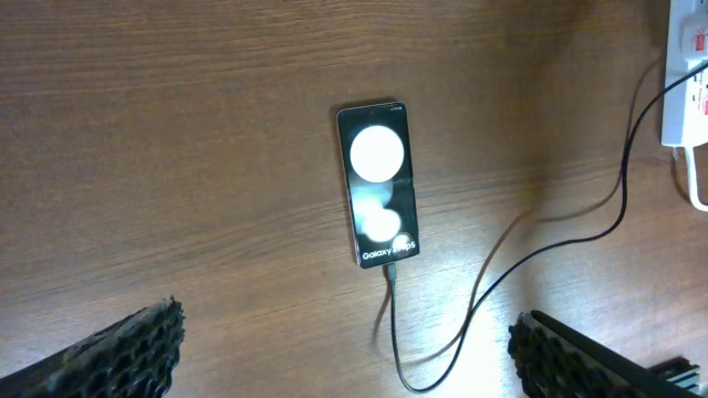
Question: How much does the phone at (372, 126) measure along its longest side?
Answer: 16.3 centimetres

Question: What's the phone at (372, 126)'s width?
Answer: 6.8 centimetres

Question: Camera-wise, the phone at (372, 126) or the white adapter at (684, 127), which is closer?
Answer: the phone

